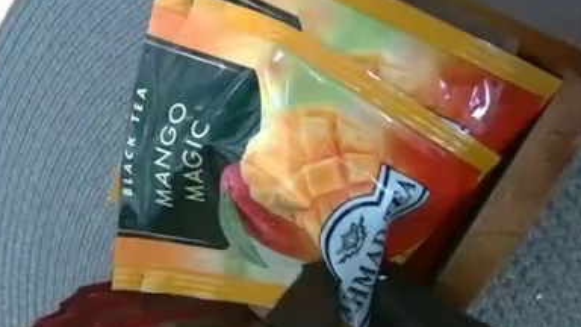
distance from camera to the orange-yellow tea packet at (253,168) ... 9.2 cm
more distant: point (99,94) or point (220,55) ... point (99,94)
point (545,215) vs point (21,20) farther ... point (21,20)
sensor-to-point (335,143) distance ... 8.8 cm
